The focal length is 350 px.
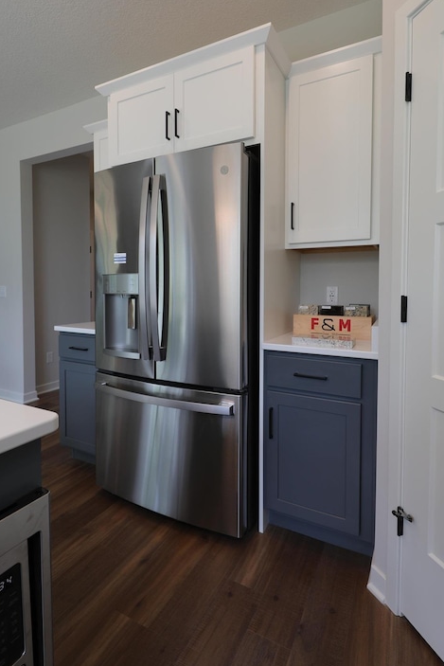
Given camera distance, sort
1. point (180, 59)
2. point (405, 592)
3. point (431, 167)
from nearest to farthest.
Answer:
point (431, 167) < point (405, 592) < point (180, 59)

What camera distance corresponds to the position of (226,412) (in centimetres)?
162

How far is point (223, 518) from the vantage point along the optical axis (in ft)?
5.65

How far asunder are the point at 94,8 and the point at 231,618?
305cm

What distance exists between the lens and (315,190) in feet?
5.67

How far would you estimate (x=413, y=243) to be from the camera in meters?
1.16

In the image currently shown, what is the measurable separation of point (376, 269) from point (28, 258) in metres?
3.32

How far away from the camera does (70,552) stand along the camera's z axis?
1738mm

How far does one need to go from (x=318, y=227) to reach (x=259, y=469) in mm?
1220

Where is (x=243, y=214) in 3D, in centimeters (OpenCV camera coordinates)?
(10, -53, 151)

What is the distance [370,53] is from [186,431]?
197cm

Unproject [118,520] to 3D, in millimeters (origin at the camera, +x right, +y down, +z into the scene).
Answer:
(-522, 934, 1954)

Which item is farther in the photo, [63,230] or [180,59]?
[63,230]

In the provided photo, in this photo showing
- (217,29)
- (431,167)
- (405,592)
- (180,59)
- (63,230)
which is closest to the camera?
(431,167)

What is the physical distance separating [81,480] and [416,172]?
242 centimetres

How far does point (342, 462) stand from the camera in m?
1.57

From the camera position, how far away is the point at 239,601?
1.46 metres

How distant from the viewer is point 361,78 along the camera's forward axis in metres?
1.52

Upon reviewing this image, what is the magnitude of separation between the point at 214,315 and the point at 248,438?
60cm

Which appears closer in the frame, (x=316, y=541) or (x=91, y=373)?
(x=316, y=541)

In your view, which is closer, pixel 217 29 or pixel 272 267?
pixel 272 267

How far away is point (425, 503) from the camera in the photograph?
122 cm

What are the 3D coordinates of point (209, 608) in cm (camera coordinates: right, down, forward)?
(-4, 100, 144)
